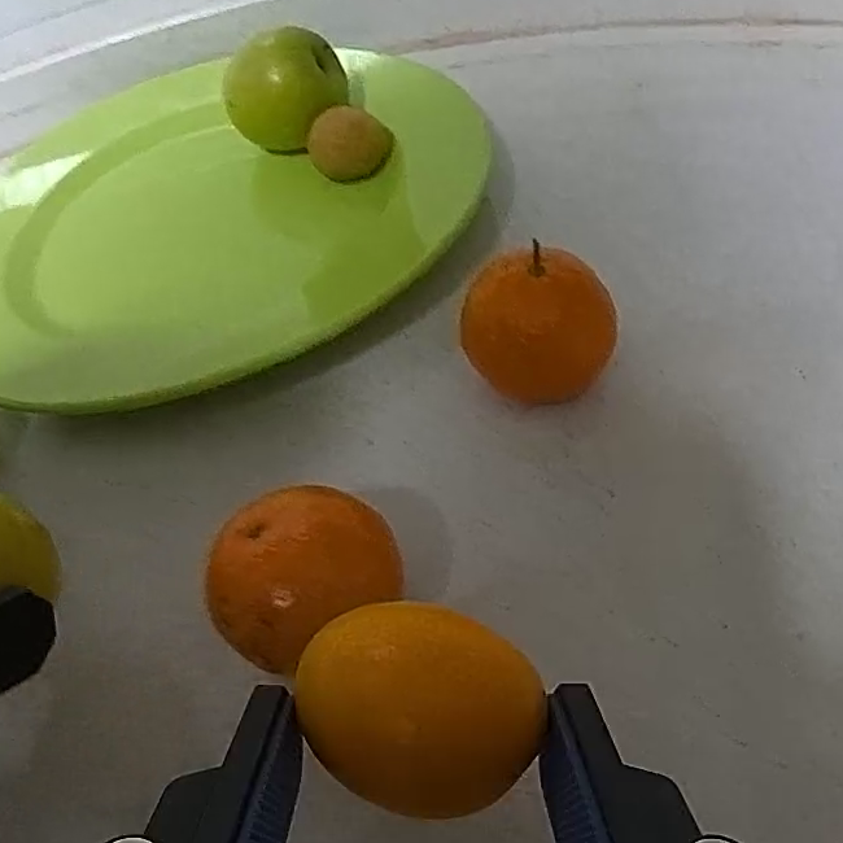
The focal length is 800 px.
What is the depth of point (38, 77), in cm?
33.1
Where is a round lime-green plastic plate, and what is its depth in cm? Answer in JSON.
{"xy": [138, 257], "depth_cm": 27.3}
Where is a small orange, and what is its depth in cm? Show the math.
Pixel: (541, 315)
Opposite edges: (482, 268), (595, 381)
Apparent span = sqrt((595 - 482)**2 + (381 - 268)**2) = 160 px
Real span ~ 4.1 cm
Depth = focal length * real span / apparent span = 800 * 4.1 / 160 = 20.5 cm
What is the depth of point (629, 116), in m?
0.301
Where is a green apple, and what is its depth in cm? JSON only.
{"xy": [282, 75], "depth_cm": 26.8}
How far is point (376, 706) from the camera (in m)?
0.106
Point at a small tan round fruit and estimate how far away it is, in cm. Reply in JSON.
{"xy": [346, 140], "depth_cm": 26.6}
